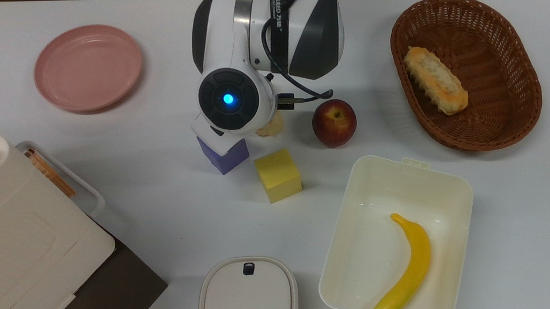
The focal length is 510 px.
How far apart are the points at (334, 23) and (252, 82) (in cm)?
12.5
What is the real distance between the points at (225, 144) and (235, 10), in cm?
20.6
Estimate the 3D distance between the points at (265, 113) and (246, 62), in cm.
6.6
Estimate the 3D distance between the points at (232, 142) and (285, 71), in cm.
14.7
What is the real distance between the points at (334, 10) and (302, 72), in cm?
8.4
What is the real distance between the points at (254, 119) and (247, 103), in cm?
2.4
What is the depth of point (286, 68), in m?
0.639
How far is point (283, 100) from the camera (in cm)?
84.4
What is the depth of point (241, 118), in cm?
59.4
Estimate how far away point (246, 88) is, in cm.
58.2
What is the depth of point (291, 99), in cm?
85.1
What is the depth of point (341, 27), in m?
0.630
